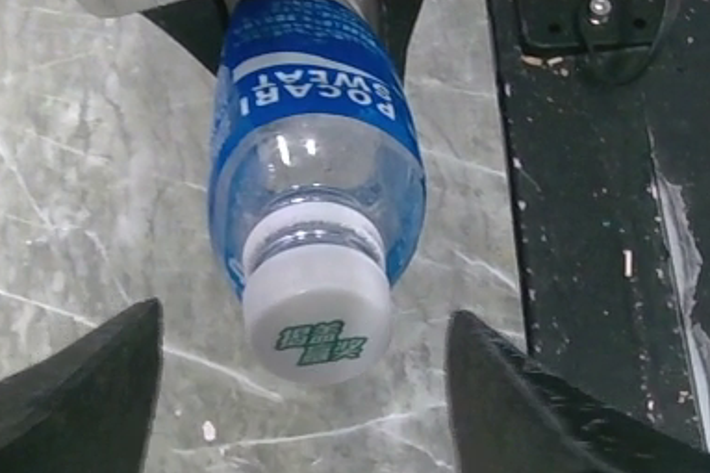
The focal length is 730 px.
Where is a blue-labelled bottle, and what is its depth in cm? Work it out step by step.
Location: (317, 190)
Endpoints: (211, 173), (424, 187)
Span in the image = sqrt((424 - 211)^2 + (187 - 173)^2) = 213 px
Actual span: about 4.8 cm
Distance = focal length * actual span / span in the image = 730 * 4.8 / 213 = 16.5 cm
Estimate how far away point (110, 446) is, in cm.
11.9
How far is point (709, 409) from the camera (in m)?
0.286
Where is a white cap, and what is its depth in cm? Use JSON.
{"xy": [317, 305], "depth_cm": 13.5}
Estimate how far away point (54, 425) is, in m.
0.094
